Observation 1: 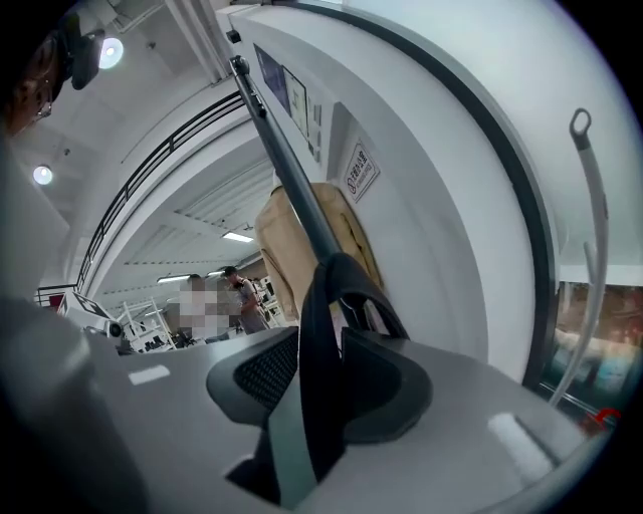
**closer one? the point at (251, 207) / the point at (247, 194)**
the point at (247, 194)

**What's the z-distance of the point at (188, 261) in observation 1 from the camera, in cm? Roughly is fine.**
421 centimeters

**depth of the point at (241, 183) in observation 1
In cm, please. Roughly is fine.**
275 centimeters

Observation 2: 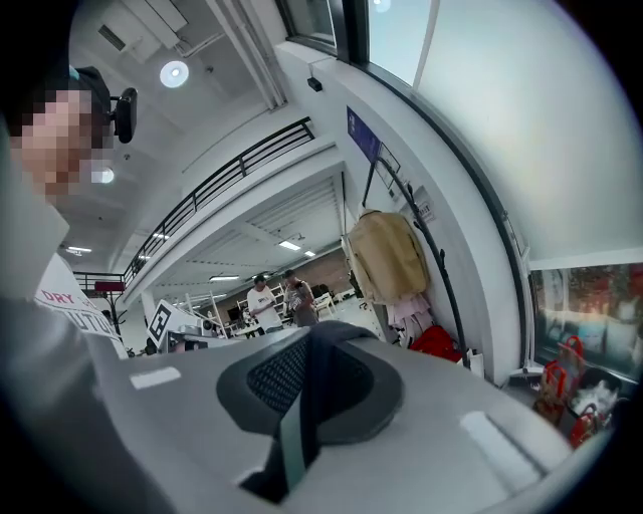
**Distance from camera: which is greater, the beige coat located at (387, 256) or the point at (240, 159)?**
the point at (240, 159)

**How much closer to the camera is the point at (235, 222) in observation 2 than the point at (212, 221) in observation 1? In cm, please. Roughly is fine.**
66 centimeters

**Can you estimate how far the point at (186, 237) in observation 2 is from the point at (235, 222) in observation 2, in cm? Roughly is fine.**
141 centimeters

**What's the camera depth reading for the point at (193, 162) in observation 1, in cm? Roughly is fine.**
159 centimeters

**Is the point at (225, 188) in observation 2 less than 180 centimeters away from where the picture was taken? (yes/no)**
no

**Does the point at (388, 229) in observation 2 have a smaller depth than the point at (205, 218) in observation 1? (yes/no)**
yes

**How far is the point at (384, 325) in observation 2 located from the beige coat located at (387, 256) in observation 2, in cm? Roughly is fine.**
169 centimeters

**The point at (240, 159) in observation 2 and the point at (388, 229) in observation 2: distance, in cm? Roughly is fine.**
369 centimeters

